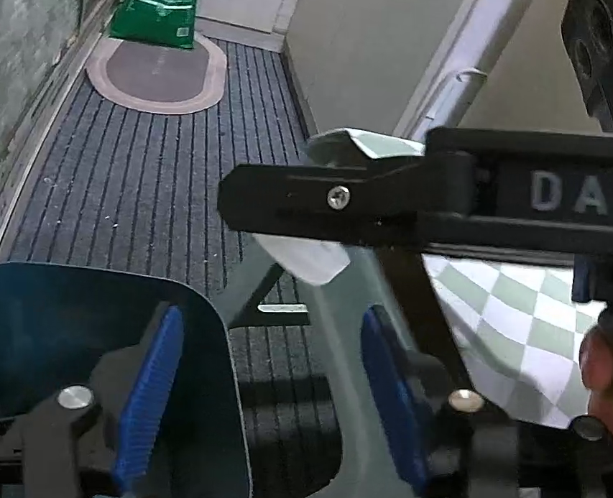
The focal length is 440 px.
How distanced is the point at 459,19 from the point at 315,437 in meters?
0.65

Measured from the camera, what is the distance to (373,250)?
243 mm

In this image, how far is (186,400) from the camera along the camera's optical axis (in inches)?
17.36

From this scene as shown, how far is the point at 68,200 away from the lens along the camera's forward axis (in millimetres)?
710

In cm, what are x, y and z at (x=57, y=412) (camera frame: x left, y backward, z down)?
(4.9, -7.4, 3.4)

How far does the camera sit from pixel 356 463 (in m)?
0.22

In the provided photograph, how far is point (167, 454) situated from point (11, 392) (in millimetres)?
209

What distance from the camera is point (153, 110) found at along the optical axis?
0.97 meters

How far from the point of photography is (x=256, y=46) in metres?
1.42

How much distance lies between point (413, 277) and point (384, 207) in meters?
0.13

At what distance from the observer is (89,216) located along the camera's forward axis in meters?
0.71

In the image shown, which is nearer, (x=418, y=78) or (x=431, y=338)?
(x=431, y=338)

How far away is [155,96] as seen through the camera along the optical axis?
101.0 cm

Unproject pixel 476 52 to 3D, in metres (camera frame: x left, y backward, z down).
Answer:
(-0.269, -0.596, -0.293)

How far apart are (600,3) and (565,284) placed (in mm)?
206

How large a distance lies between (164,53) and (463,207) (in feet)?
4.34

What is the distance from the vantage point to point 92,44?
0.97 m

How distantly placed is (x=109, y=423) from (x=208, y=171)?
86.7 cm

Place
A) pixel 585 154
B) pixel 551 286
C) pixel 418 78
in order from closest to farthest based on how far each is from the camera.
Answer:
pixel 585 154, pixel 551 286, pixel 418 78

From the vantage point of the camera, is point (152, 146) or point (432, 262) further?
point (152, 146)

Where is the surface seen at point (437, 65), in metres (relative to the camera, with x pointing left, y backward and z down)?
(-0.206, -0.616, -0.276)

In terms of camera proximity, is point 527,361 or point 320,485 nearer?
point 527,361

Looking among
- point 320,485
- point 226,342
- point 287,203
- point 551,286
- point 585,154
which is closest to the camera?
point 585,154
